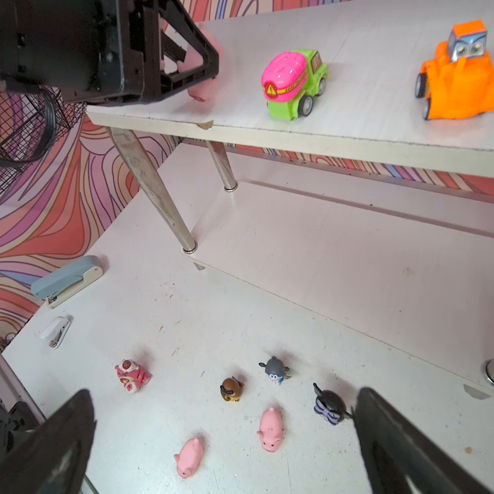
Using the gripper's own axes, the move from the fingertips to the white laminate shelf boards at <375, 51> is 12 cm right, 12 cm up and 21 cm forward.
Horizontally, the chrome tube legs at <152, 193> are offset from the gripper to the left.
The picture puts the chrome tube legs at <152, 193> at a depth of 43 cm.
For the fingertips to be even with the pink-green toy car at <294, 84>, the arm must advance 15 cm.
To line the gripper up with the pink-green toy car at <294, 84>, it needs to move 5 cm right.
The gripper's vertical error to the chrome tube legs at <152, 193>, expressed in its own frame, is 4 cm down.
